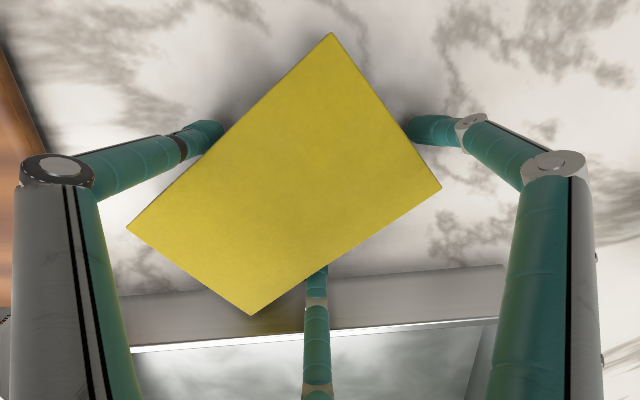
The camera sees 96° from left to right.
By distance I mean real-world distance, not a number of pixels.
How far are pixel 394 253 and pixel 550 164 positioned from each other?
0.462ft

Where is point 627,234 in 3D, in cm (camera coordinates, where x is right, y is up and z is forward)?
(22.0, -2.5, 20.8)

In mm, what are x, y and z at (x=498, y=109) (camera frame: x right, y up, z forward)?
(100, 51, 163)

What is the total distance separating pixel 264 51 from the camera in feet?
0.481

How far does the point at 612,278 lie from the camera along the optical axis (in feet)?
0.748

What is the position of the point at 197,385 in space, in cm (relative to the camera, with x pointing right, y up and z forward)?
(-11.3, -17.2, 26.9)

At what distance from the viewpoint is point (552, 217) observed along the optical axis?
0.065 m

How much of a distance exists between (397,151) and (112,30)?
0.489ft

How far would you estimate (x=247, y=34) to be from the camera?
143 mm

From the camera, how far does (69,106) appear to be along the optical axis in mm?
157

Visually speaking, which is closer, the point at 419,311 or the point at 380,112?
the point at 380,112

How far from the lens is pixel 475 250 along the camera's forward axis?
0.211 meters

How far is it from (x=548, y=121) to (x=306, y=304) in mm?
176

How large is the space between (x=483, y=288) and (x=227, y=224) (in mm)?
174

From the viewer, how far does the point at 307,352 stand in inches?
5.81

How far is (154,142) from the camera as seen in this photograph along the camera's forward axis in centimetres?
10.8

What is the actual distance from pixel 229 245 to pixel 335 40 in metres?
0.113

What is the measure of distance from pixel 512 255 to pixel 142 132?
0.595ft

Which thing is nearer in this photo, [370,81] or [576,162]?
[576,162]

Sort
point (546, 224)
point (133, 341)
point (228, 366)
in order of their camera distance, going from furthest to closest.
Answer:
point (228, 366)
point (133, 341)
point (546, 224)

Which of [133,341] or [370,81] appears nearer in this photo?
[370,81]

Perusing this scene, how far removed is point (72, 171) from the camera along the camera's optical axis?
0.245 feet

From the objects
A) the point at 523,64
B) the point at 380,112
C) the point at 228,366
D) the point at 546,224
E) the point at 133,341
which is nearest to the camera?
the point at 546,224
